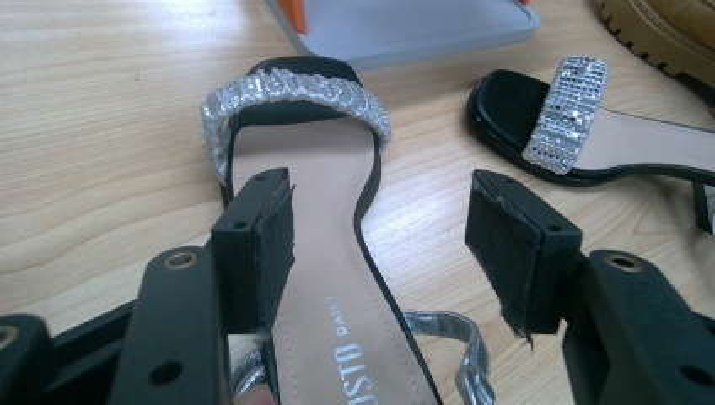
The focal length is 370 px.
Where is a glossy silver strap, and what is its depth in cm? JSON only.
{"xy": [574, 97], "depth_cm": 23.4}
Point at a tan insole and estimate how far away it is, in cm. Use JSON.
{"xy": [346, 360], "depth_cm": 11.9}
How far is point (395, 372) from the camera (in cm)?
11.9
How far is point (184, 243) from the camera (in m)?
0.17
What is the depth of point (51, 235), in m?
0.16
